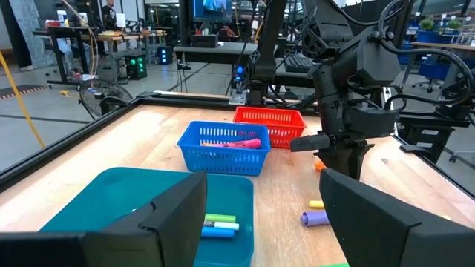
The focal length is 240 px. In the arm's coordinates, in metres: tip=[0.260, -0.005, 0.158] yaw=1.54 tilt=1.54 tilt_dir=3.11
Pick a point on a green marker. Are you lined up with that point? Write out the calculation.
Green marker: pixel (221, 218)
Spot straight below the gripper: below the image
Error right in the image ≈ -0.025 m
Error up in the image ≈ 0.138 m
Image right, in the arm's axes = (cos(yaw), sin(yaw)) = (cos(1.54), sin(1.54)) = (0.031, 1.000)
Image up, in the arm's axes = (-sin(yaw), cos(yaw)) = (-1.000, 0.031)
Move = error right × image right + error up × image up = -0.025 × (0.031, 1.000) + 0.138 × (-1.000, 0.031) = (-0.139, -0.021) m
Target = tip + move = (0.260, -0.005) + (-0.139, -0.021) = (0.121, -0.026) m
Length of the move = √((-0.139)² + (-0.021)²) = 0.141 m
Lined up (within 0.02 m)? 0.141 ≥ 0.02, so no
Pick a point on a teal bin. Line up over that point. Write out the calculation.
Teal bin: pixel (124, 188)
Spot straight below the gripper: below the image
Error right in the image ≈ -0.151 m
Error up in the image ≈ 0.161 m
Image right, in the arm's axes = (cos(yaw), sin(yaw)) = (cos(1.54), sin(1.54)) = (0.031, 1.000)
Image up, in the arm's axes = (-sin(yaw), cos(yaw)) = (-1.000, 0.031)
Move = error right × image right + error up × image up = -0.151 × (0.031, 1.000) + 0.161 × (-1.000, 0.031) = (-0.166, -0.146) m
Target = tip + move = (0.260, -0.005) + (-0.166, -0.146) = (0.094, -0.151) m
Length of the move = √((-0.166)² + (-0.146)²) = 0.221 m
Lined up before moving (within 0.02 m)? 0.221 ≥ 0.02, so no
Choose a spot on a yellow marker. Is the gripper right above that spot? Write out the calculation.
Yellow marker: pixel (315, 203)
Spot straight below the gripper: below the image
Error right in the image ≈ 0.109 m
Error up in the image ≈ 0.194 m
Image right, in the arm's axes = (cos(yaw), sin(yaw)) = (cos(1.54), sin(1.54)) = (0.031, 1.000)
Image up, in the arm's axes = (-sin(yaw), cos(yaw)) = (-1.000, 0.031)
Move = error right × image right + error up × image up = 0.109 × (0.031, 1.000) + 0.194 × (-1.000, 0.031) = (-0.191, 0.115) m
Target = tip + move = (0.260, -0.005) + (-0.191, 0.115) = (0.069, 0.110) m
Length of the move = √((-0.191)² + 0.115²) = 0.223 m
Lined up (within 0.02 m)? 0.223 ≥ 0.02, so no
